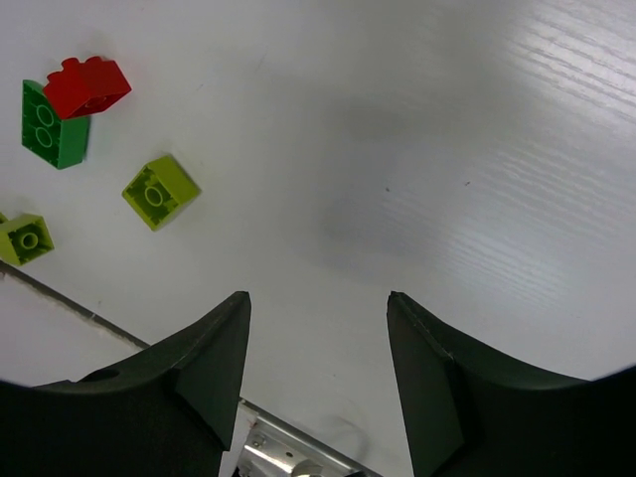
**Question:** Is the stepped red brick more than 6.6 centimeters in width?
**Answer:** no

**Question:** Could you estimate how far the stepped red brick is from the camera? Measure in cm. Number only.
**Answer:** 21.4

